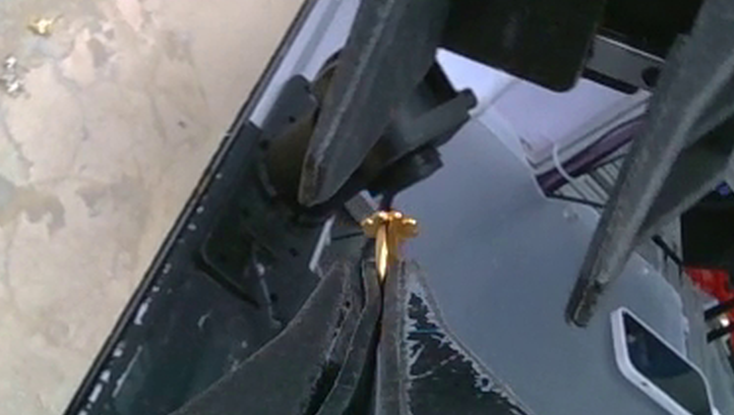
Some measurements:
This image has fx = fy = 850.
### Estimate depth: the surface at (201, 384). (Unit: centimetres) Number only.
47

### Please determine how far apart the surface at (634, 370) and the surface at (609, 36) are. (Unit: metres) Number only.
0.64

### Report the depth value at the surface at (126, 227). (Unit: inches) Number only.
19

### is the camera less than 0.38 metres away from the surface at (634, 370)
No.

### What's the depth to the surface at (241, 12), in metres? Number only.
0.64

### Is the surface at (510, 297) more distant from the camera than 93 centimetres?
No.

